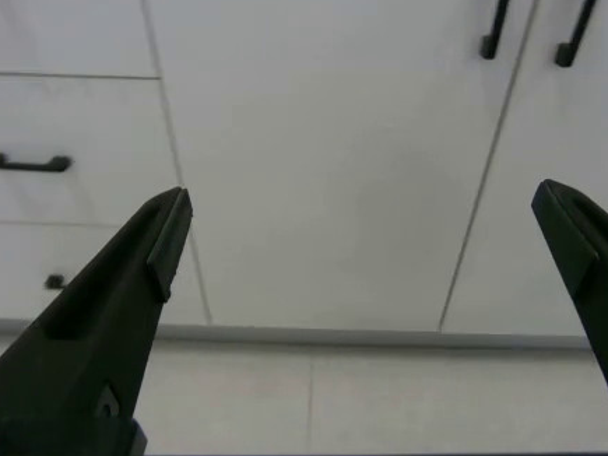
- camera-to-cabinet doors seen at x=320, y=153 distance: 58.1 cm
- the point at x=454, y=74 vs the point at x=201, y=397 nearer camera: the point at x=454, y=74
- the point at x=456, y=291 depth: 71.9 cm
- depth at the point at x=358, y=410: 78.5 cm
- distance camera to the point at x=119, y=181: 62.7 cm
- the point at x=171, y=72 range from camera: 52.9 cm
